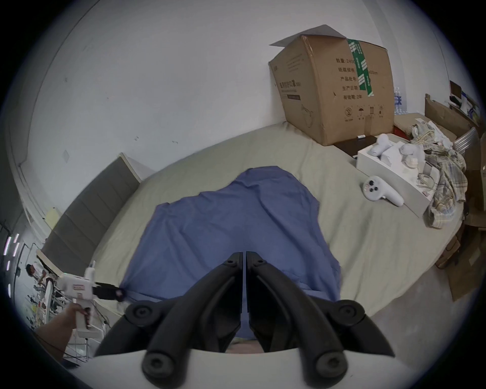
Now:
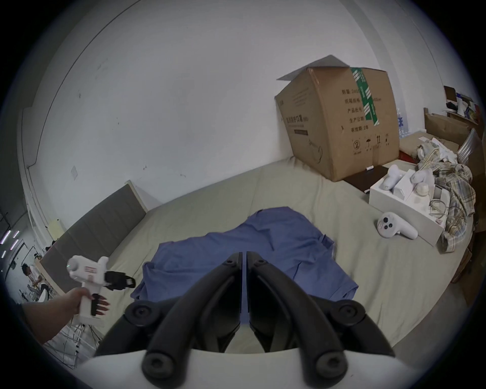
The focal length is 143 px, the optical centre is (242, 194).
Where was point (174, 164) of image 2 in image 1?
[166, 131]
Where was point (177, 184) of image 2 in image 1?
[170, 150]
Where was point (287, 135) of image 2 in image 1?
[280, 100]
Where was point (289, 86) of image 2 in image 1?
[283, 52]
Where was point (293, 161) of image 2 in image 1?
[285, 126]
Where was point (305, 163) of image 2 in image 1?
[297, 128]
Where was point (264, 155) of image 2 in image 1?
[256, 120]
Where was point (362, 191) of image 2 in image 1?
[351, 156]
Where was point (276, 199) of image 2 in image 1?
[266, 159]
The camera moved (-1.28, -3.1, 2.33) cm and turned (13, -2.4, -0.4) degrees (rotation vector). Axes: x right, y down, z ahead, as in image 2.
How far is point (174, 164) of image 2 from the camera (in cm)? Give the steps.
In image 1: (166, 131)
Lens distortion: too large to triangulate
Depth ≈ 111.1 cm
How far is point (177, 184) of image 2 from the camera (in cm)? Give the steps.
In image 1: (170, 150)
Lens distortion: too large to triangulate
Depth ≈ 118.4 cm
